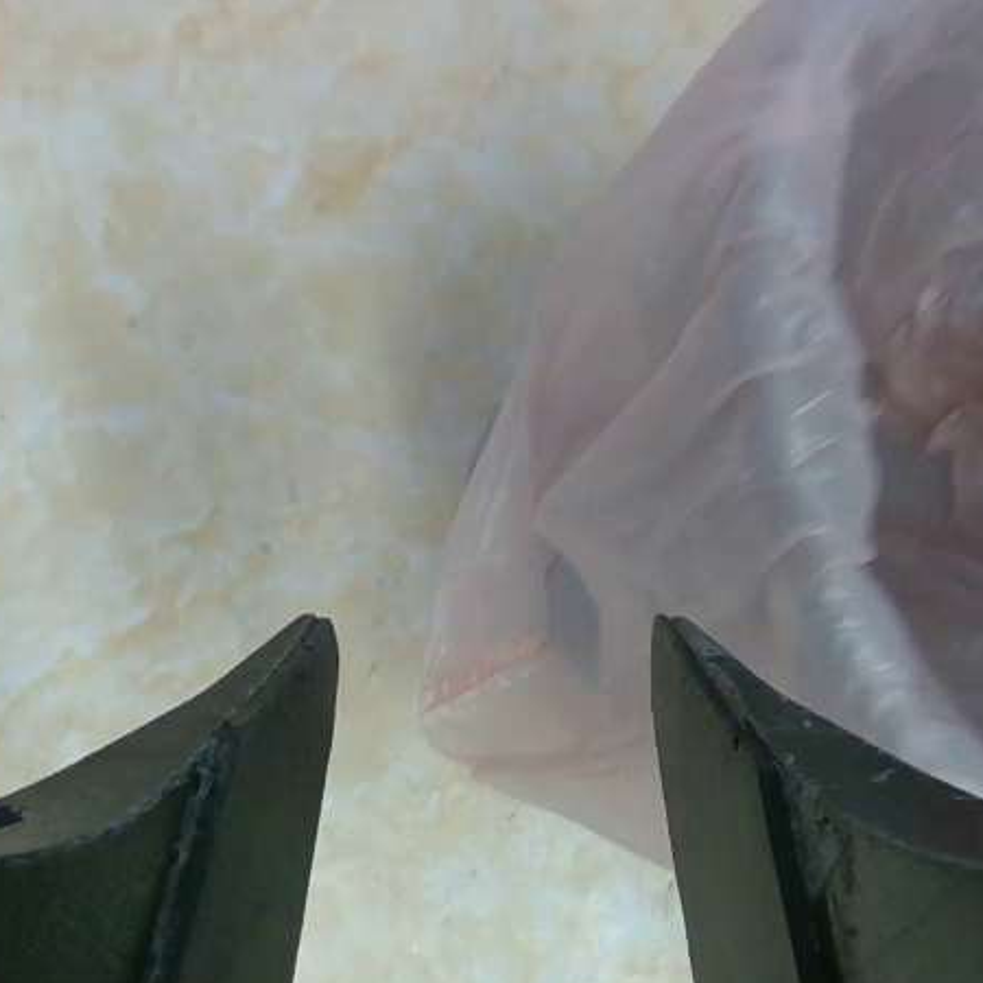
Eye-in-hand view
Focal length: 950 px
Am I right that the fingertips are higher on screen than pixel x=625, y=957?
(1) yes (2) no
1
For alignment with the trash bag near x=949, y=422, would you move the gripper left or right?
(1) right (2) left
1
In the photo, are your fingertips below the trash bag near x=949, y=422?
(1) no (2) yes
2
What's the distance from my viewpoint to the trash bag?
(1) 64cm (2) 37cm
2
